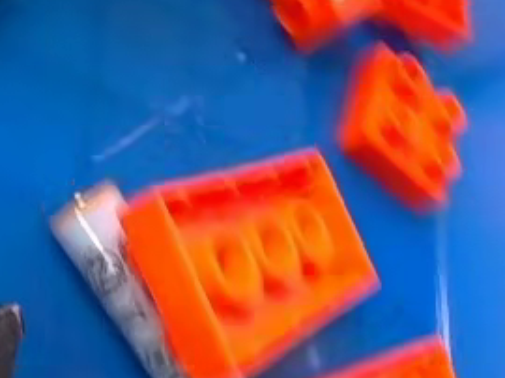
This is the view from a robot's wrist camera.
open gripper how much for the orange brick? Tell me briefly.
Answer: The width of the orange brick is 1.3 inches.
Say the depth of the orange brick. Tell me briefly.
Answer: In this image, the depth of the orange brick is roughly 5.2 inches.
